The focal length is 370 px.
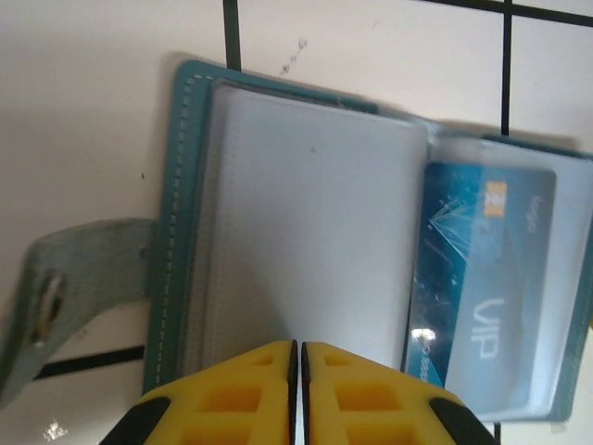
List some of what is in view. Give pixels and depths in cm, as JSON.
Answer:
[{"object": "blue credit card", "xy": [486, 287], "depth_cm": 12.0}]

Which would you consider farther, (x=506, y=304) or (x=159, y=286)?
(x=506, y=304)

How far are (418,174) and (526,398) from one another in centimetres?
9.7

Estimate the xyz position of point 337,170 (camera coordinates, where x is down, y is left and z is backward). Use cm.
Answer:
(-1.5, -1.2, -9.9)

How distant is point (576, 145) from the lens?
0.490ft

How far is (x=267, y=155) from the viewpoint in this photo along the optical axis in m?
0.093

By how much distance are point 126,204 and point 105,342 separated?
0.118 feet

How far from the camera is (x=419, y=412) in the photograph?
0.059m

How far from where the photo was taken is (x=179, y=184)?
0.093 meters

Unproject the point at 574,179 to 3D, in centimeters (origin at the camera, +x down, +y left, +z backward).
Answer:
(-1.6, -9.8, -12.7)

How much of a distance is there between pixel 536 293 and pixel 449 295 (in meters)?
0.039

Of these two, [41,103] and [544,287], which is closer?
[41,103]

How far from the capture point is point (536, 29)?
0.442 ft

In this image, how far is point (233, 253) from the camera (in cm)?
9.2

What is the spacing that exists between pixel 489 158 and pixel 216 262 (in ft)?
0.293

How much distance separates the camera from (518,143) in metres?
0.134

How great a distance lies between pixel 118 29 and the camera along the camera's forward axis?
87 millimetres

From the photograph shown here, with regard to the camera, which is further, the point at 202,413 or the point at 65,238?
the point at 65,238
